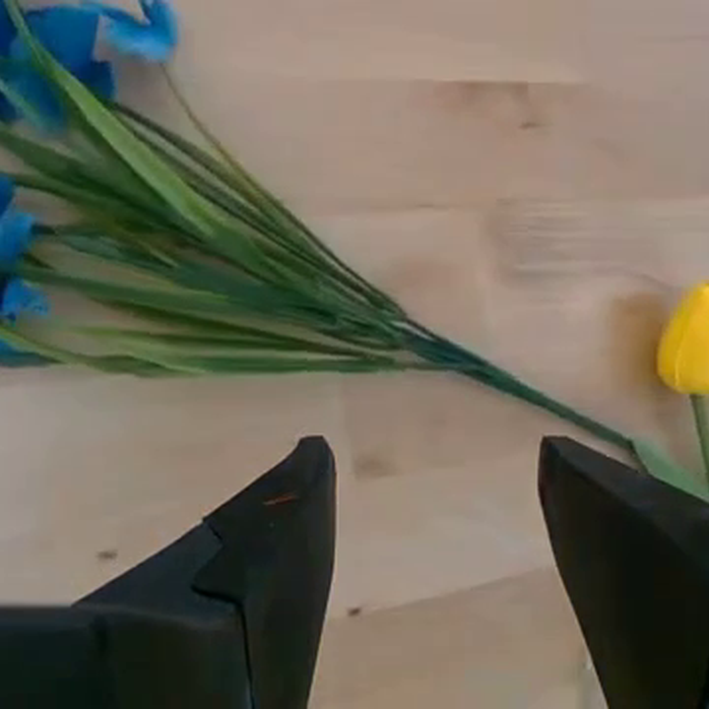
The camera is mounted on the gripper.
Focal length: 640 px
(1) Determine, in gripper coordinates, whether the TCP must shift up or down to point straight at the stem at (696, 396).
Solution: Down.
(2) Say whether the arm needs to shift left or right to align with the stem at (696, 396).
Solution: Right.
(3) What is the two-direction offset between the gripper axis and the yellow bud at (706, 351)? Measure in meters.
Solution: Right 0.115m and down 0.023m.
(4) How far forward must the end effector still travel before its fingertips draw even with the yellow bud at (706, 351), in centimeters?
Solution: 13.1cm.
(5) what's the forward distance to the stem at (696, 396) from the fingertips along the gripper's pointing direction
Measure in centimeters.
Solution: 15.2cm.
